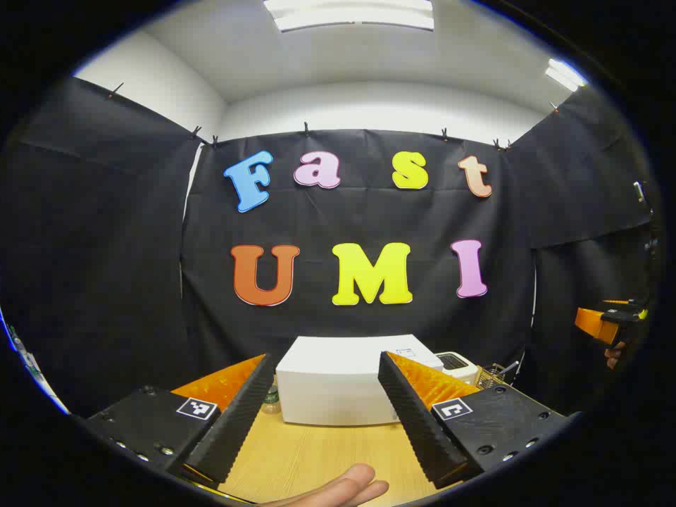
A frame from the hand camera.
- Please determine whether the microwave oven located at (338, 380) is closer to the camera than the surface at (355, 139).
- Yes.
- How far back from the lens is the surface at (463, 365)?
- 50.1 centimeters.
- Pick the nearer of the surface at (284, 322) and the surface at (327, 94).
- The surface at (284, 322).
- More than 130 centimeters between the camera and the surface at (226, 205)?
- No.
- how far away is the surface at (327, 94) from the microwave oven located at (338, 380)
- 175.0 centimeters.
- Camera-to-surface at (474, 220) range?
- 89.2 centimeters.
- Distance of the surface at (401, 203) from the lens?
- 92.9 centimeters.
